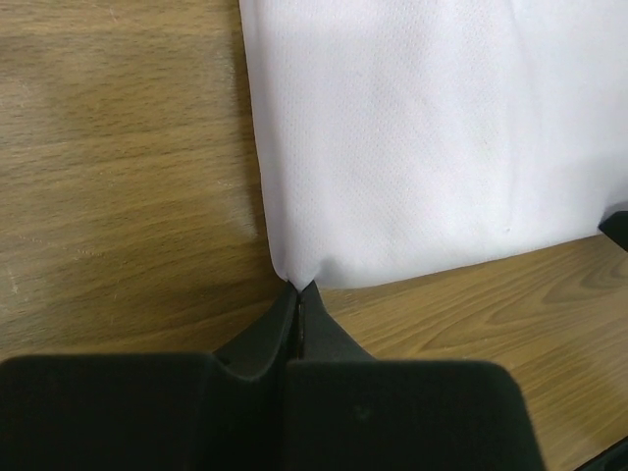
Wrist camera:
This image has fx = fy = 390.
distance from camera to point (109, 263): 12 cm.
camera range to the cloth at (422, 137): 14 cm.
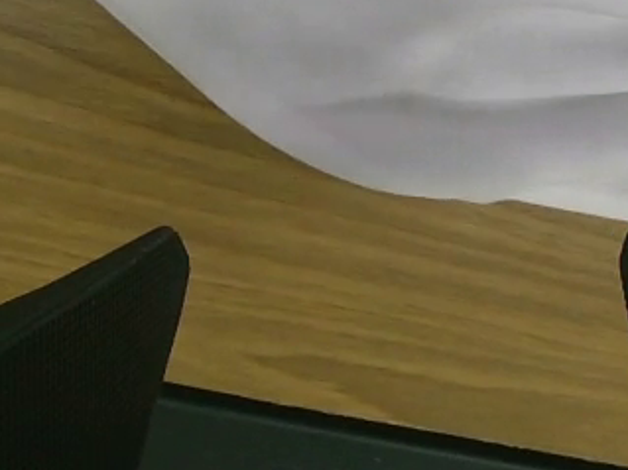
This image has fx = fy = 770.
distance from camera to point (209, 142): 19 cm.
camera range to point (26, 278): 22 cm.
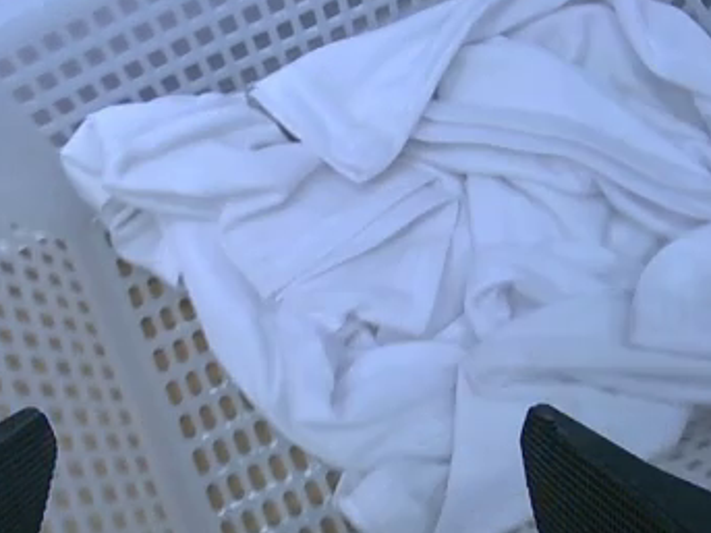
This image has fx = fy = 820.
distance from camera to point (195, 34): 32 cm.
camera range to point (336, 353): 31 cm.
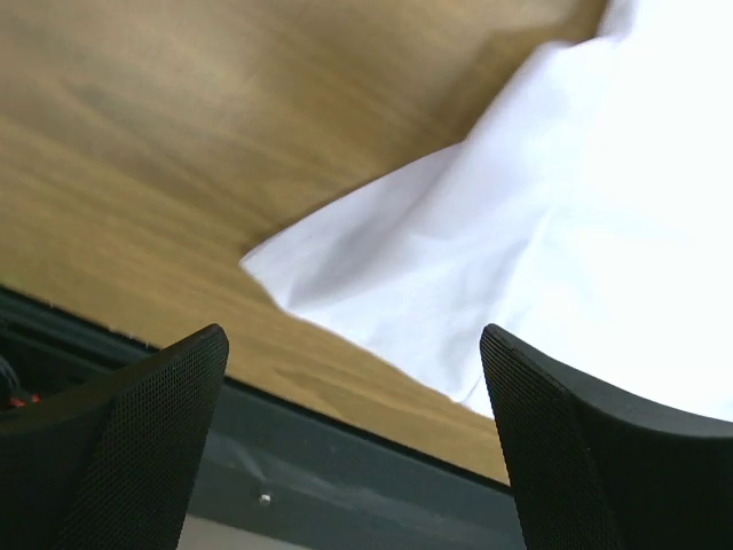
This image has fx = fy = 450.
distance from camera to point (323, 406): 26 cm.
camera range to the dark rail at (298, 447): 28 cm.
